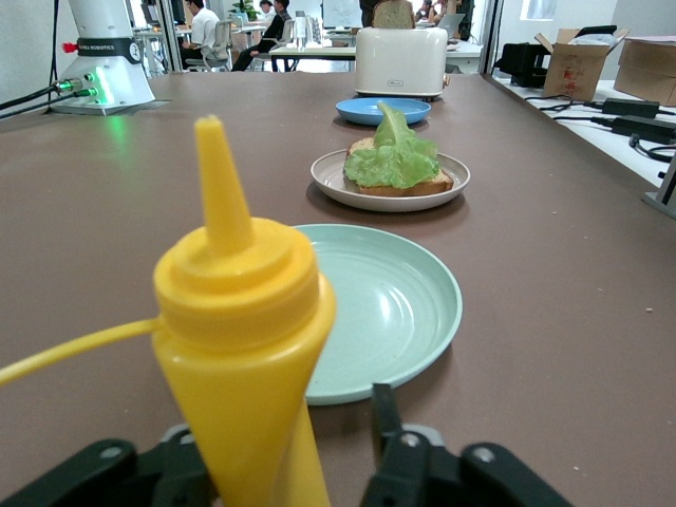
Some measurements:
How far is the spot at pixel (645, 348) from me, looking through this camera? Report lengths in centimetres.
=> about 28 cm
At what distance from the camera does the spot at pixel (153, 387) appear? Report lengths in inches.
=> about 10 in
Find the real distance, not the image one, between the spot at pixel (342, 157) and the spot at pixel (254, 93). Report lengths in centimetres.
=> about 70 cm
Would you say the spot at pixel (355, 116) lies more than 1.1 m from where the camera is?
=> no
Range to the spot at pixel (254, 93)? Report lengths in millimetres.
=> about 1140 mm
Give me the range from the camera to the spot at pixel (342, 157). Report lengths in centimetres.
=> about 57 cm
